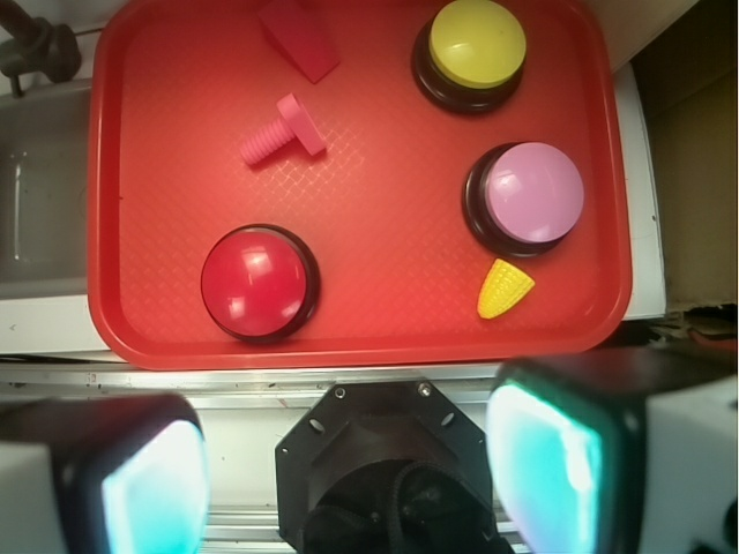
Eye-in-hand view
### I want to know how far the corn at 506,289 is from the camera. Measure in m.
0.270 m

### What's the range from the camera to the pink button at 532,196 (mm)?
261 mm

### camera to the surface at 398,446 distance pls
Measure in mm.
211 mm

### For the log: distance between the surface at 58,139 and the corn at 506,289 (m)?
0.371 m

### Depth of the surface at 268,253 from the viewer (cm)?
25.4 cm

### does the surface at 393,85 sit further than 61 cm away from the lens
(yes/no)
No

